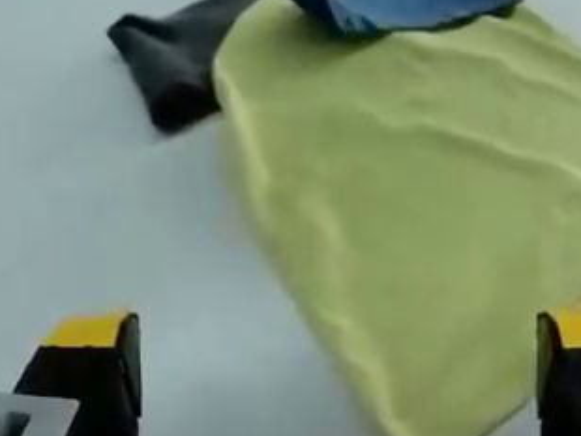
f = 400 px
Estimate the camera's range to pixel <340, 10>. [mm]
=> 297 millimetres
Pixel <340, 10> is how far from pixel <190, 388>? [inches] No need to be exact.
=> 12 inches
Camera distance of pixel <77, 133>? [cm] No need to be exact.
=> 26 centimetres
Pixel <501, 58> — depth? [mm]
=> 272 millimetres
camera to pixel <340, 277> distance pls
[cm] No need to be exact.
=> 18 centimetres
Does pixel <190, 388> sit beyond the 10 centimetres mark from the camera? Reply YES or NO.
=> YES
